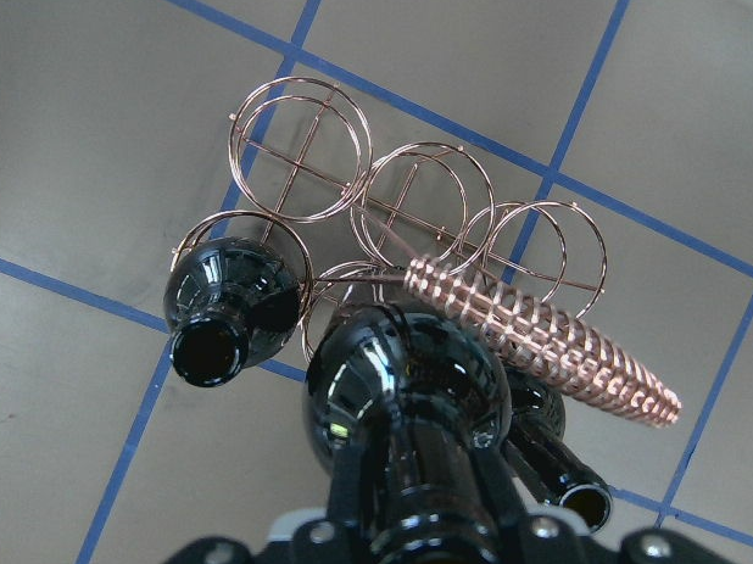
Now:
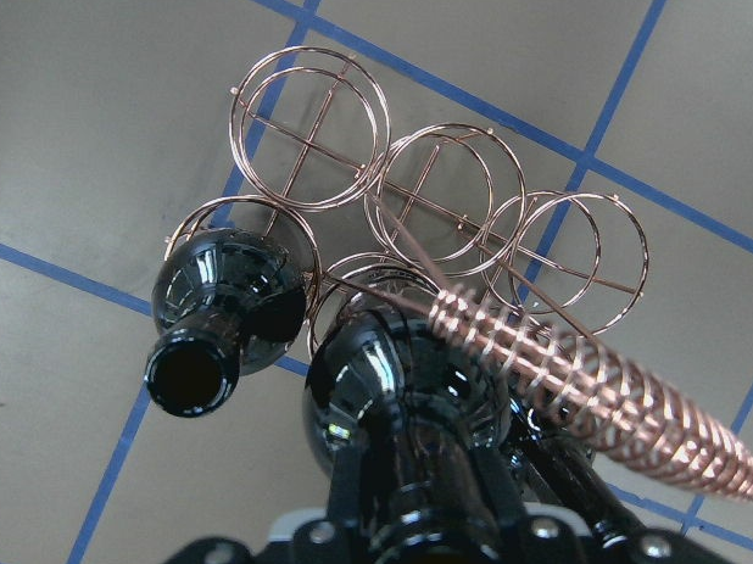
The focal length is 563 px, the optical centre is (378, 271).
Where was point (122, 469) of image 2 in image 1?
[126, 475]
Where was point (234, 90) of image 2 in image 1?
[232, 116]
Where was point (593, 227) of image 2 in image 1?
[559, 235]
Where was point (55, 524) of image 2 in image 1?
[62, 530]
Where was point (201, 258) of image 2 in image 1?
[206, 263]
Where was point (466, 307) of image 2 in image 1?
[433, 270]
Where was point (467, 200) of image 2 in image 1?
[443, 213]
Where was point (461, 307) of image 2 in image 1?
[429, 270]
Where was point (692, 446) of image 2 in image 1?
[610, 374]
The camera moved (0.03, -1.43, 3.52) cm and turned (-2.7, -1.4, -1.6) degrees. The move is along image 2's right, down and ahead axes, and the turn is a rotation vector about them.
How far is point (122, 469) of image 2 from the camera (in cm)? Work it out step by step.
Same point in image 1: (126, 475)
Lens distortion: small
With the camera's turn undone = (126, 475) rotated by (2.7, 1.4, 1.6) degrees = (141, 437)
Disparity in y = 437 - 469 = -32 px
Pixels from centre = 437 - 271 = 166 px
Depth = (focal length * move down - pixels from centre * move ahead) / disparity = (563 * (-1.43) - 166 * 3.52) / (-32) = (-805.09 - 584.32) / (-32) = -1389.41 / (-32) = 43.4 cm
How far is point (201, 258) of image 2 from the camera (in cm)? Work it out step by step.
Same point in image 1: (206, 263)
Lens distortion: small
With the camera's turn undone = (206, 263) rotated by (2.7, 1.4, 1.6) degrees = (221, 232)
Disparity in y = 232 - 258 = -26 px
Pixels from centre = 232 - 271 = -39 px
Depth = (focal length * move down - pixels from centre * move ahead) / disparity = (563 * (-1.43) - (-39) * 3.52) / (-26) = (-805.09 - (-137.28)) / (-26) = -667.81 / (-26) = 25.7 cm
